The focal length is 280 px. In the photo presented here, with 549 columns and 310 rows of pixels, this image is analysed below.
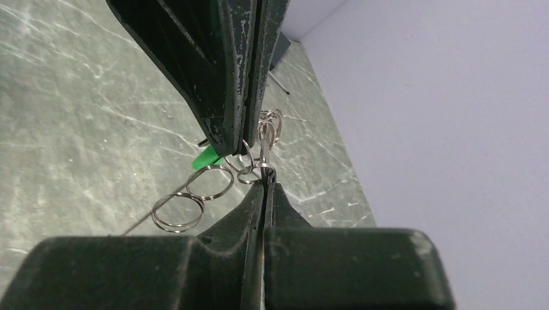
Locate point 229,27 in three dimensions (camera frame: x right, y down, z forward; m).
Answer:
(-0.016, -0.039, 0.087)

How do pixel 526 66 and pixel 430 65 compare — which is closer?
pixel 526 66

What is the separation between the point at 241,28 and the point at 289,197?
0.45m

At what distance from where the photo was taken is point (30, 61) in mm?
319

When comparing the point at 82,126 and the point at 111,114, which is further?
the point at 111,114

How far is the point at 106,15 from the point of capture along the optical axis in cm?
41.6

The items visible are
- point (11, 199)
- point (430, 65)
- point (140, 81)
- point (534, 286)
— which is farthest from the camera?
point (430, 65)

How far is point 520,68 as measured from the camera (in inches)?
20.77

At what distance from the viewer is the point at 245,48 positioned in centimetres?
9.5

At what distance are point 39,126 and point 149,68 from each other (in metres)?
0.18

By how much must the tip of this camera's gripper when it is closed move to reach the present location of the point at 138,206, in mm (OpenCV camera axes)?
(-162, 45, 185)

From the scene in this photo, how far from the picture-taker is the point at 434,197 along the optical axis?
626mm

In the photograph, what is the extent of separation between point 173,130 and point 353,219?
1.456ft

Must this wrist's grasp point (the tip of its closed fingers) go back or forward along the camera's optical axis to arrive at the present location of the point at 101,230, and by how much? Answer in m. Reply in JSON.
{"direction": "forward", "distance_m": 0.148}

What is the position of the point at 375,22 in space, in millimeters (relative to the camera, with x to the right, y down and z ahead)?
(248, -341, 726)

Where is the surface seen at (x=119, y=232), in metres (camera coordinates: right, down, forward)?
(-0.177, 0.087, 0.309)

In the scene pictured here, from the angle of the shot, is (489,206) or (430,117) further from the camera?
(430,117)

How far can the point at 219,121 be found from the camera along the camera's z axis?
11.3 centimetres

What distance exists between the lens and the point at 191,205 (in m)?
0.38

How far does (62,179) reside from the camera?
0.29 metres

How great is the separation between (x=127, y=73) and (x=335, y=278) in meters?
0.45

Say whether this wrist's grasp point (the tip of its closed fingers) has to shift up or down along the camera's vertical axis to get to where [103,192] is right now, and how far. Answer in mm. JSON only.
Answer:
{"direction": "down", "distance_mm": 25}

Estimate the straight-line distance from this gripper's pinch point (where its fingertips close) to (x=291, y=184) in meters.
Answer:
0.40

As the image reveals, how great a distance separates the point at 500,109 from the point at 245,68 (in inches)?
24.99

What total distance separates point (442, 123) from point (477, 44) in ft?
0.57

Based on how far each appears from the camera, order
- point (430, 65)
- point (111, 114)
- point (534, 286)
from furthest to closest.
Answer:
point (430, 65) → point (534, 286) → point (111, 114)

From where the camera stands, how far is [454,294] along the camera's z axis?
1.962ft
